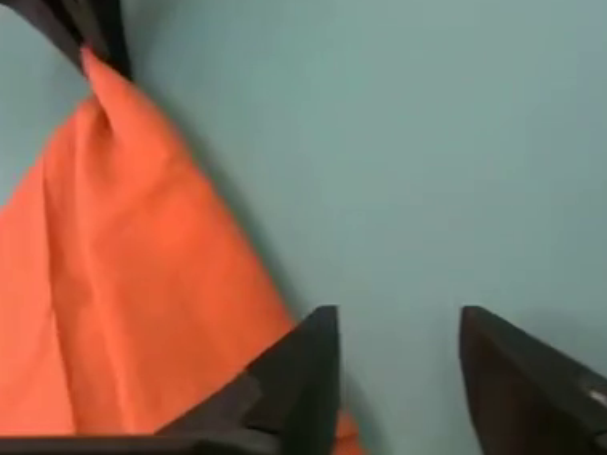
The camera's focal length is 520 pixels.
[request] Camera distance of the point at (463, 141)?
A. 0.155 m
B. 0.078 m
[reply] A.
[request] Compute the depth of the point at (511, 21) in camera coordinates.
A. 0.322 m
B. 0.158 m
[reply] B.
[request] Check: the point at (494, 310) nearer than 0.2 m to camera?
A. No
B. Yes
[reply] B.
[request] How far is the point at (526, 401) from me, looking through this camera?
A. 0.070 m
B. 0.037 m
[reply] A.
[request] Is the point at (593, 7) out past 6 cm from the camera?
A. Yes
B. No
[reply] A.
